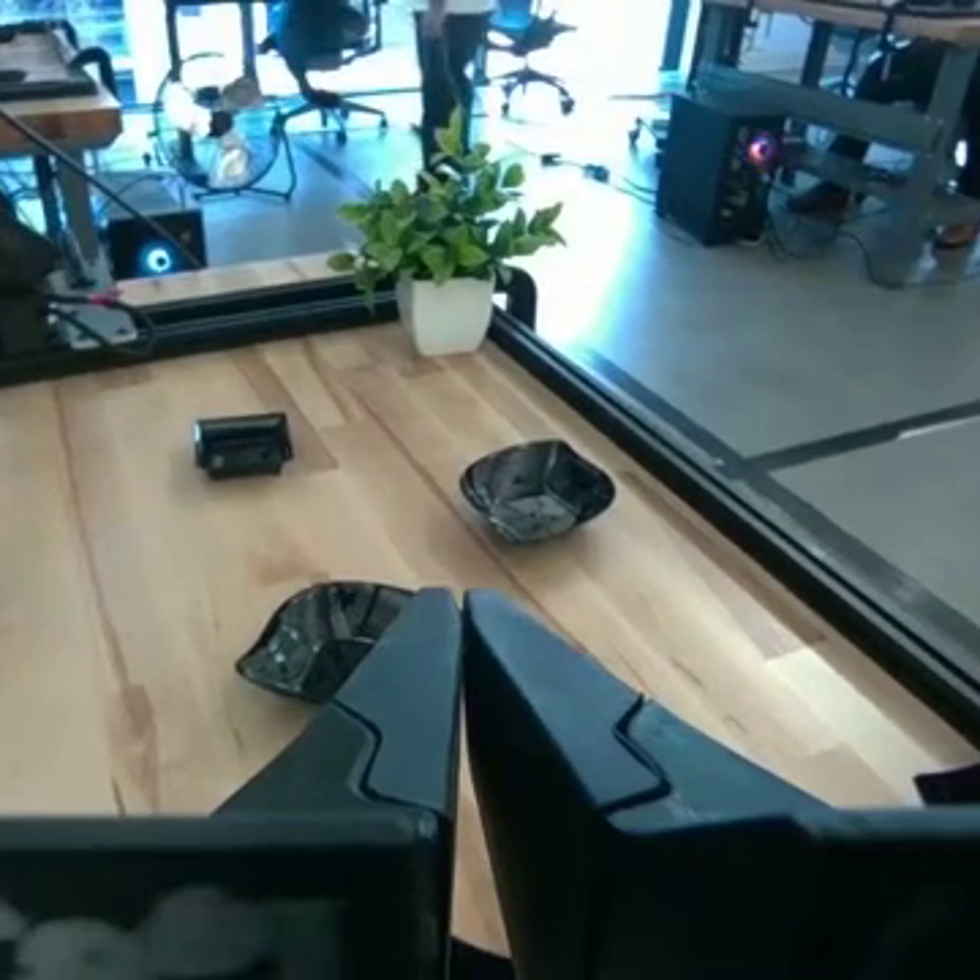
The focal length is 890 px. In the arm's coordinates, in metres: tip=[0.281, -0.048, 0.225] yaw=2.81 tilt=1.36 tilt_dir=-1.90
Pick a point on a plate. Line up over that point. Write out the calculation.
Plate: at (322, 632)
Spot straight below the gripper: below the image
Offset right in the image ~ -0.053 m
Offset up in the image ~ 0.241 m
Image right, in the arm's axes = (cos(yaw), sin(yaw)) = (cos(2.81), sin(2.81)) = (-0.946, 0.326)
Image up, in the arm's axes = (-sin(yaw), cos(yaw)) = (-0.326, -0.946)
Move = offset right * image right + offset up * image up = -0.053 * (-0.946, 0.326) + 0.241 * (-0.326, -0.946) = (-0.028, -0.245) m
Goal = tip + move = (0.281, -0.048) + (-0.028, -0.245) = (0.253, -0.293) m
Distance to move = sqrt((-0.028)**2 + (-0.245)**2) = 0.247 m
Lined up already (within 0.02 m)? 0.247 >= 0.02, so no
